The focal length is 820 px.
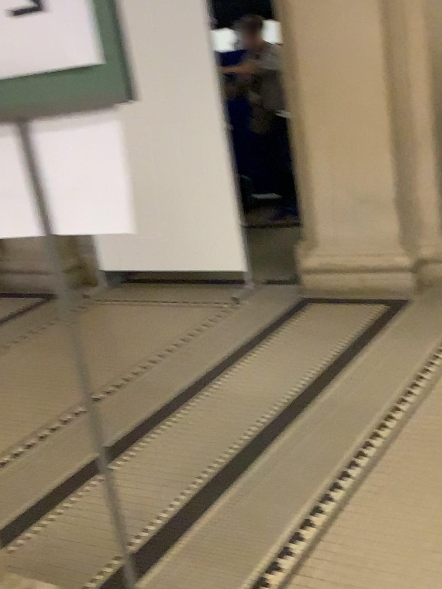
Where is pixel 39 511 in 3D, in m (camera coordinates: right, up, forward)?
(-0.66, -0.79, 2.94)

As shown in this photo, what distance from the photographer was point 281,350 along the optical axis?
13.7 ft

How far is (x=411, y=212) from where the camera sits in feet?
15.6

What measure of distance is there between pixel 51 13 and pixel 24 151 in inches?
10.8

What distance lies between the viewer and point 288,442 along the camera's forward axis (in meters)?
3.17

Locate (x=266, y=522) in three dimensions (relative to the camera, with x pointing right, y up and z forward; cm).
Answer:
(15, -75, 266)

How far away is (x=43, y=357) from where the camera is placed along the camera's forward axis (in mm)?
4668

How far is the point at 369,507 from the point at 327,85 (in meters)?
2.70

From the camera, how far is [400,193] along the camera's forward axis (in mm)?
4715

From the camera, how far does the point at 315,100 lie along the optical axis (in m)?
4.65

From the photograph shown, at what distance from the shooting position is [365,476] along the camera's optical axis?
111 inches

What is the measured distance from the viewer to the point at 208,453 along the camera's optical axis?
3190 millimetres

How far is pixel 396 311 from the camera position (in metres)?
4.45

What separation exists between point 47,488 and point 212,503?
70cm

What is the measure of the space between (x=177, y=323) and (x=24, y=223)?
3.23m

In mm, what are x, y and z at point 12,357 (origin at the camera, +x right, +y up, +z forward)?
(-1183, -362, 4674)
